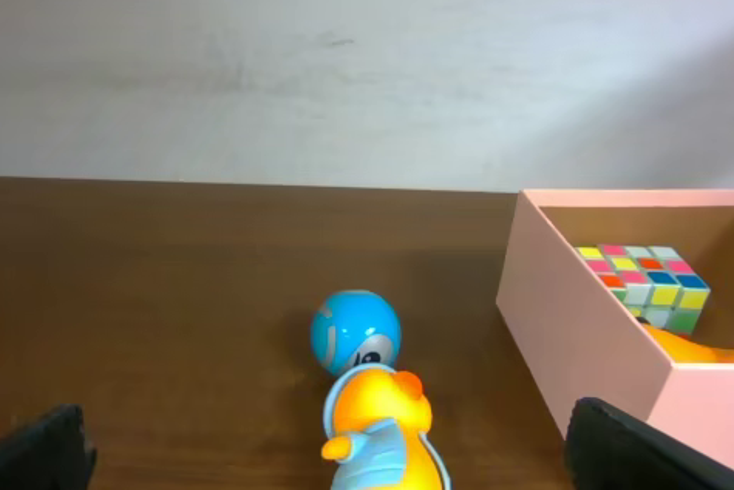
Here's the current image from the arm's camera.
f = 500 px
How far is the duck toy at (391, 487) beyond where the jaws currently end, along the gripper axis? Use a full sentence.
Along where the gripper points, the separation between its tips and the duck toy at (391, 487) is 0.082 m.
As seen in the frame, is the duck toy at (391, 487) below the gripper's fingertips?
Yes.
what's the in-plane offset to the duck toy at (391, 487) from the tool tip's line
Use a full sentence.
Pointing the fingers straight at the duck toy at (391, 487) calls for a shift of 0.026 m to the right and 0.120 m down.
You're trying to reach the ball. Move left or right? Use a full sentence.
In this image, the ball sits on the gripper's right.
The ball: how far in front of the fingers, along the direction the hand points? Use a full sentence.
To be level with the ball, the gripper must still advance 0.191 m.
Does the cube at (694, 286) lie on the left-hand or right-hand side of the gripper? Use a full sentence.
To line up with the cube at (694, 286), the gripper must shift right.
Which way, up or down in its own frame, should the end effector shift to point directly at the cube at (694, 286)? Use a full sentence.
To aim directly at the cube at (694, 286), the end effector must shift, in its own frame, down.
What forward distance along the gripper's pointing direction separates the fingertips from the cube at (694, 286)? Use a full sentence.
Moving straight along its axis, the tool tip reaches the level of the cube at (694, 286) after 0.226 m.
